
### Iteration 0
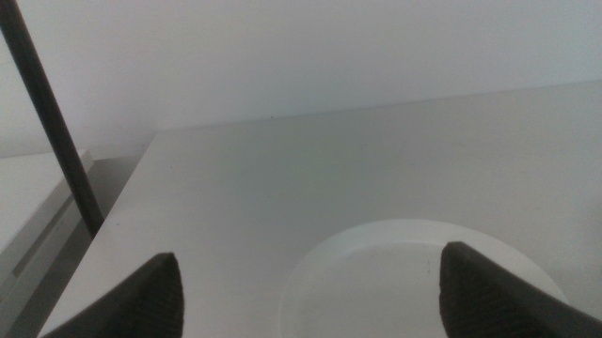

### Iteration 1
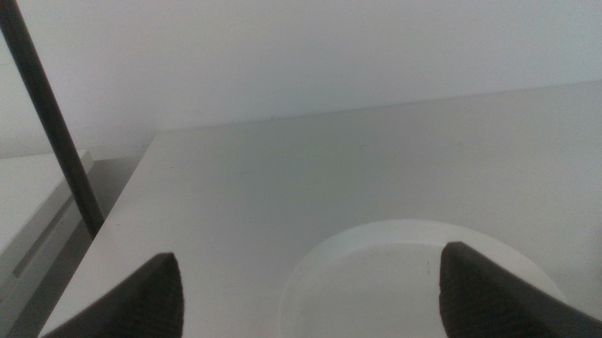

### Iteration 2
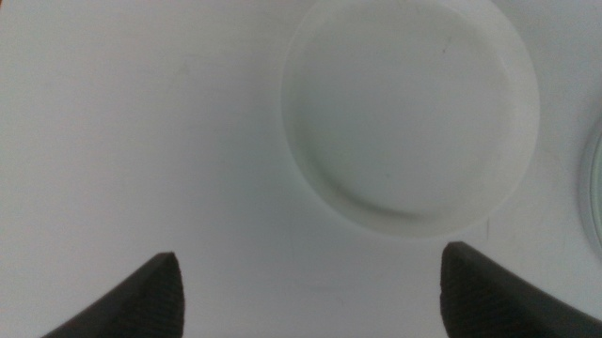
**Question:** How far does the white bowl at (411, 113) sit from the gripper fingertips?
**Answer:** about 21.1 cm

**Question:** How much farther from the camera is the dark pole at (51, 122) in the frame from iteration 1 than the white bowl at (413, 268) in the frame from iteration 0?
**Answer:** 6.5 cm

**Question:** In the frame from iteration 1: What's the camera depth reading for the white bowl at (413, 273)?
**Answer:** about 33.2 cm

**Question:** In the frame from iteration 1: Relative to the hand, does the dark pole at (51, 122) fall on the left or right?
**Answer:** left

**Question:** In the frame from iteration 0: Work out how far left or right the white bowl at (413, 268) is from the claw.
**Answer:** right 8.4 cm

